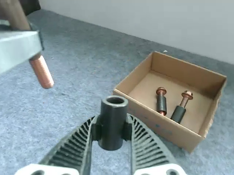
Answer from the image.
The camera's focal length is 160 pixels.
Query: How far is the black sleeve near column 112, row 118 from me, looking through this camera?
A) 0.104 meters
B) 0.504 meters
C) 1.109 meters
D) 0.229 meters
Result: A
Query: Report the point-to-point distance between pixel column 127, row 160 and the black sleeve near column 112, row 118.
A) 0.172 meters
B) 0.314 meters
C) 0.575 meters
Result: A
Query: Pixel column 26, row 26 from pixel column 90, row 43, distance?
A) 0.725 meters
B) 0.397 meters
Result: B
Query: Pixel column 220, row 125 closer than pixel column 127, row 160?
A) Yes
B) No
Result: B
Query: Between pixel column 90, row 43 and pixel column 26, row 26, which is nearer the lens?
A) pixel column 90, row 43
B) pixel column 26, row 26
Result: B
